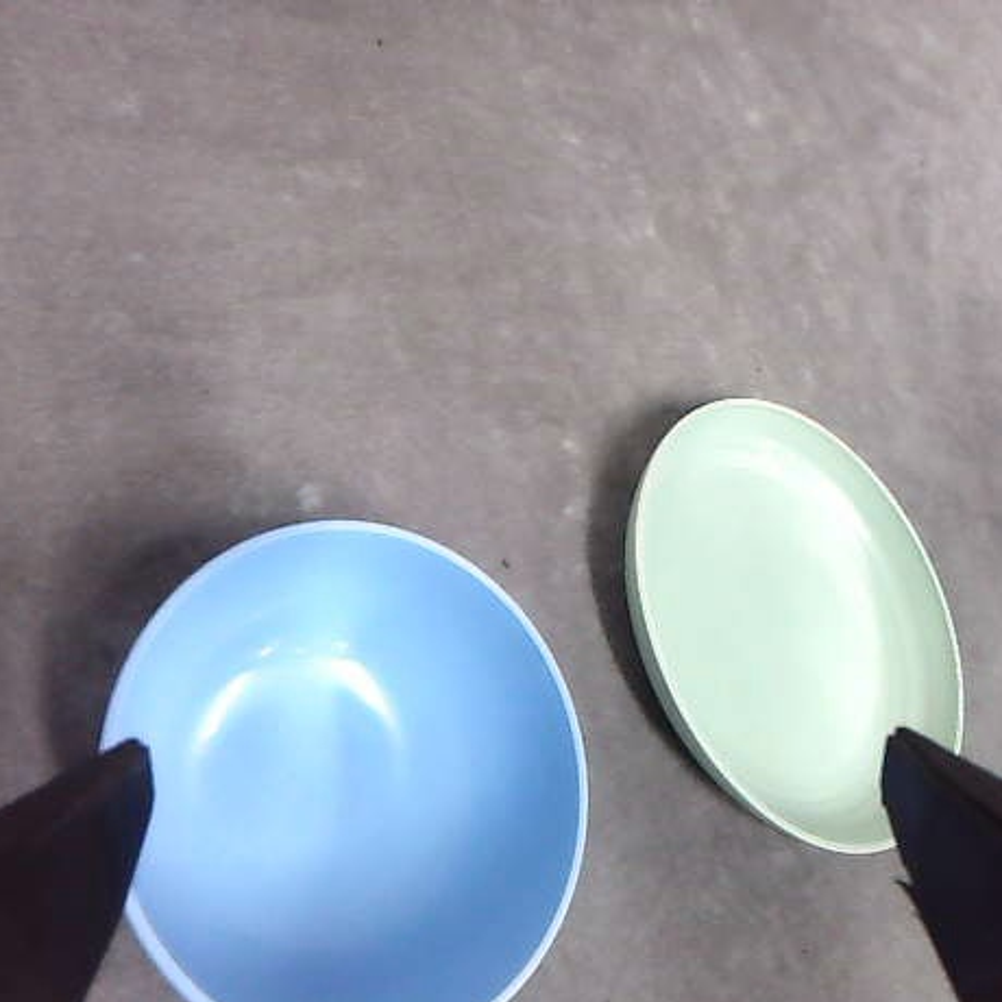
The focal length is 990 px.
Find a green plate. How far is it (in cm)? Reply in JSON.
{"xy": [783, 589], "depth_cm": 45.5}
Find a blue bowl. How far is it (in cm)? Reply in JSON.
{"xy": [353, 713], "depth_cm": 31.3}
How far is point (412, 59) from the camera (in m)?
0.450
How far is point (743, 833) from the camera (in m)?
0.398
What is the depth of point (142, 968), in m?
0.269
